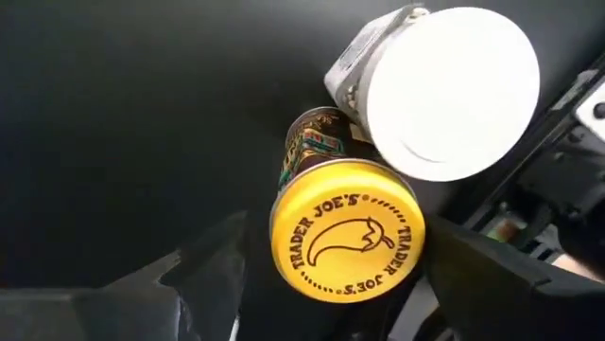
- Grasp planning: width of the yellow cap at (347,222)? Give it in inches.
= 1.8
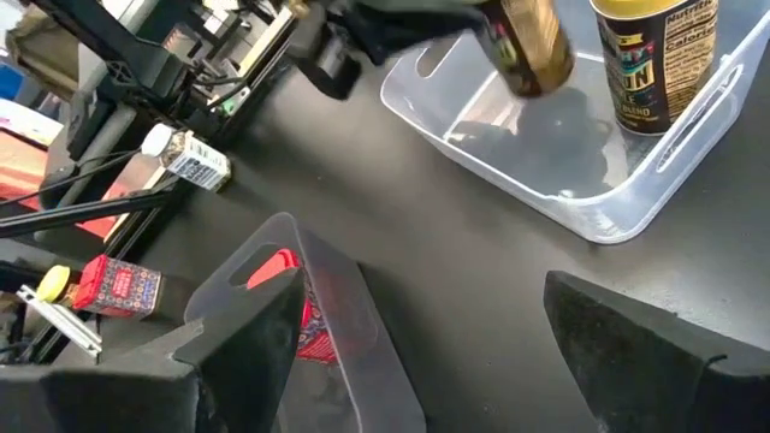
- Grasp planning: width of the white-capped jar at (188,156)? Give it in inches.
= 2.2
